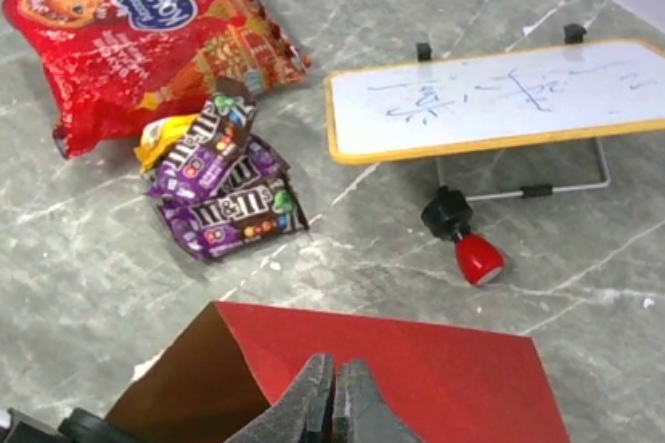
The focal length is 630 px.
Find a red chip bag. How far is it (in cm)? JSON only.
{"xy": [135, 31], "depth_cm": 56.4}
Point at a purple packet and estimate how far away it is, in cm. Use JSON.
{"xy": [193, 172], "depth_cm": 53.4}
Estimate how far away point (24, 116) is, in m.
0.62
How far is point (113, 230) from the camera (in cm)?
56.7
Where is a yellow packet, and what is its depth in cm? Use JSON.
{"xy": [164, 132], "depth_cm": 55.5}
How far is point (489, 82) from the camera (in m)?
0.53
